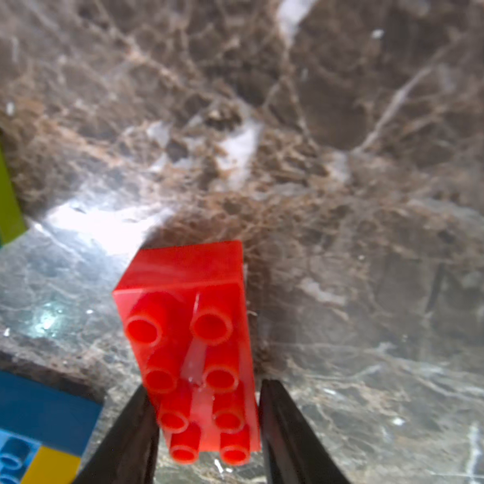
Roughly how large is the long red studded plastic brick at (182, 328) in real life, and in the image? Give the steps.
Actual span ≈ 6.5 cm
Edge pixels: (175, 247), (195, 460)
Span in the image = √((195 − 175)² + (460 − 247)²) = 214 px
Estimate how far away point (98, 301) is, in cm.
9.3
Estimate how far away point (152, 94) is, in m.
0.064
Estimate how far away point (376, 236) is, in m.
0.074
